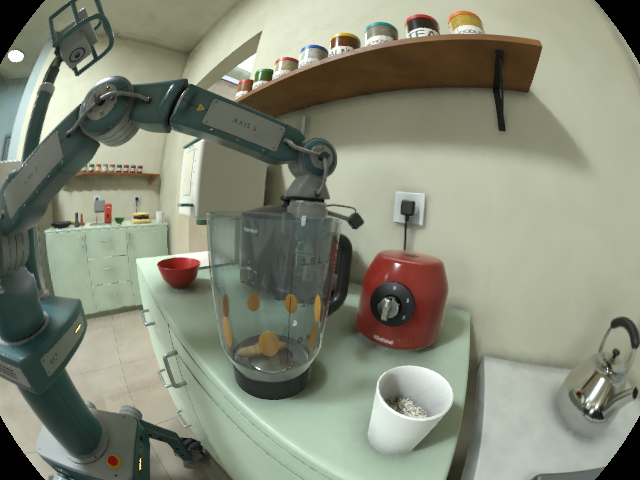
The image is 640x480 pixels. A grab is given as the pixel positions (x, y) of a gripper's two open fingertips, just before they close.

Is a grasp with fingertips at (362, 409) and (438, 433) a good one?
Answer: Yes

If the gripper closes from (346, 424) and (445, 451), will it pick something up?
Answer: No

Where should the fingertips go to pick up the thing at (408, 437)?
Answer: [[361, 404], [442, 433]]

